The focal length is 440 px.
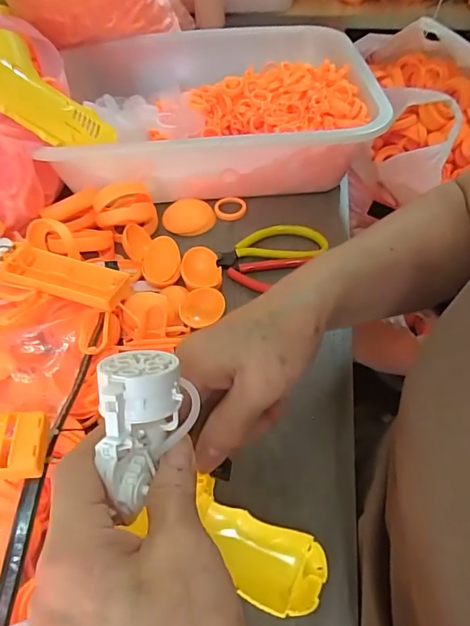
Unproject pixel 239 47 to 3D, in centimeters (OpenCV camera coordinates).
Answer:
(0.5, -36.0, 59.3)

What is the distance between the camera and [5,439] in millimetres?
229

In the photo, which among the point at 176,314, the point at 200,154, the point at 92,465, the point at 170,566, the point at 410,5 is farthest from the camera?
the point at 410,5

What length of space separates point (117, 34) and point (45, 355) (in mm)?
475

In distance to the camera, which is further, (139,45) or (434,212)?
(139,45)

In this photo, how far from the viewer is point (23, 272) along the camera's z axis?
0.36m

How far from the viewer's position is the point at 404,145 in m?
0.77

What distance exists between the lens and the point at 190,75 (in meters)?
0.64

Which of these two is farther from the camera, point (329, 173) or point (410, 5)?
point (410, 5)

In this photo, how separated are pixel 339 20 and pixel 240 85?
1.693 ft

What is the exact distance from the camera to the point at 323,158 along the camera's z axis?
443 mm

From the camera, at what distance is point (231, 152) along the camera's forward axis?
41.8 cm

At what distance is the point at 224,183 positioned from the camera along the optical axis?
1.537 ft

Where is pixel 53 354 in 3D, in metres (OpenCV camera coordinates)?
(-0.128, 0.029, 0.308)

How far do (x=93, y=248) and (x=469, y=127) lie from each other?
0.66 metres

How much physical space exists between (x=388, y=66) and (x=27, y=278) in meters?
0.78

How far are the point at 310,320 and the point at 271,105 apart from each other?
1.150ft

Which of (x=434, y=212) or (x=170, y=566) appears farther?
(x=434, y=212)

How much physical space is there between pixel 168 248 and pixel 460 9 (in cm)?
83.8

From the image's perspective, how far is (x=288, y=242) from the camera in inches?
17.53

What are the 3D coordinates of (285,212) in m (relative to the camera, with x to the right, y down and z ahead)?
(0.058, -0.114, 0.496)

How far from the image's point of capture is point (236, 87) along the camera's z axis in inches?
19.74

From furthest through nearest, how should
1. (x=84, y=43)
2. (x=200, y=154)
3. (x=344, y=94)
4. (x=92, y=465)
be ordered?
(x=84, y=43)
(x=344, y=94)
(x=200, y=154)
(x=92, y=465)
